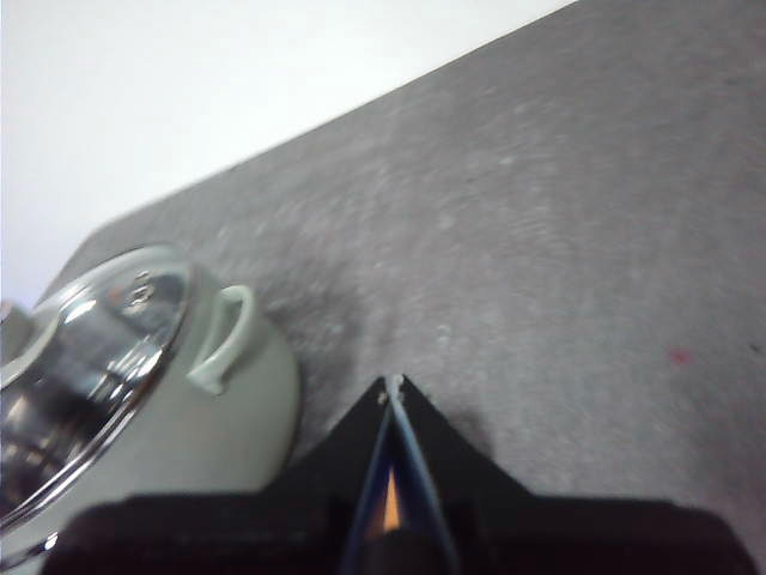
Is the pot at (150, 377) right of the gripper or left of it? left
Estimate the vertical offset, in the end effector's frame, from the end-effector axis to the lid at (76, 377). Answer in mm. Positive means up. -129
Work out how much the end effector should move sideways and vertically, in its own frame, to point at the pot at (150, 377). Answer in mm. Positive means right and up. -136, -86
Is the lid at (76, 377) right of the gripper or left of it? left
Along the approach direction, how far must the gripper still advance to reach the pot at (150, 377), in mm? 151
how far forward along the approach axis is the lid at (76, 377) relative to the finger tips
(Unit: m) 0.223
